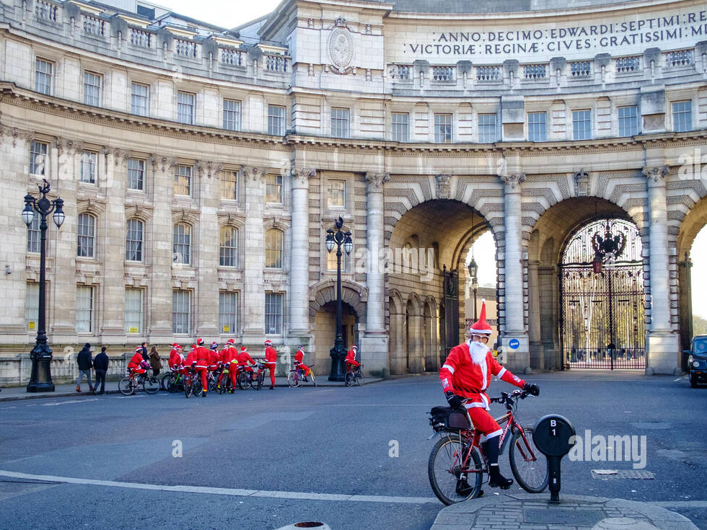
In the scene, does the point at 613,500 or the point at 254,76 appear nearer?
the point at 613,500

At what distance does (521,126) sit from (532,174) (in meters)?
2.38

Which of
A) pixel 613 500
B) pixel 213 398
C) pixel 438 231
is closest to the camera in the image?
pixel 613 500

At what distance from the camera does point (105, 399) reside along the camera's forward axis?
76.8 feet

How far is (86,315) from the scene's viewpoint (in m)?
32.4

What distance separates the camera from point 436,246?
4455cm

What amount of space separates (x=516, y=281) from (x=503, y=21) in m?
13.0

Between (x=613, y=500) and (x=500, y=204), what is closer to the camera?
(x=613, y=500)

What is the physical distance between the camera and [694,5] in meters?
36.9

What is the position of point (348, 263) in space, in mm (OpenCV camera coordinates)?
(-244, -62, 37033)

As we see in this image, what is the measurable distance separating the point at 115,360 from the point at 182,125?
10.6 metres

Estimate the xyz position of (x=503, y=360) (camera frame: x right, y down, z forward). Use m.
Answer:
(6.97, 4.44, 35.79)

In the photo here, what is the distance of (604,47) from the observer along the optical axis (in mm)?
38381

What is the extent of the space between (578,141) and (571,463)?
28.7 meters

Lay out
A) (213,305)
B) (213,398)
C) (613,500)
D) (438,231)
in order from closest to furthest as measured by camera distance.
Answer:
1. (613,500)
2. (213,398)
3. (213,305)
4. (438,231)

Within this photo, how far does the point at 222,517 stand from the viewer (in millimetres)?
7479

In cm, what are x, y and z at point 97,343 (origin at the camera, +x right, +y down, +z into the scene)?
(-1029, 318, 3202)

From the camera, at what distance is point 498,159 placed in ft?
124

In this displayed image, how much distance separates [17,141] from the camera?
101ft

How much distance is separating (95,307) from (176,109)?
376 inches

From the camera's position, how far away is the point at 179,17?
155 ft

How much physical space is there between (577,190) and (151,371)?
21828 millimetres

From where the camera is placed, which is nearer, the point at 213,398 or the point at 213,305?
the point at 213,398
